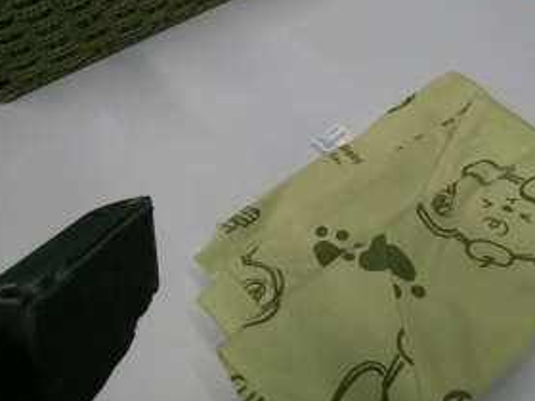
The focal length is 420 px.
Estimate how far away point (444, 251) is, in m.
0.212
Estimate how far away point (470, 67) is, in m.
0.325
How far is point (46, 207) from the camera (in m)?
0.268
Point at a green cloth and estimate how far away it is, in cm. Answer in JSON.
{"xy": [379, 298], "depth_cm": 18.8}
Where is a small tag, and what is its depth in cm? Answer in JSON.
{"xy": [337, 136], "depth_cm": 28.8}
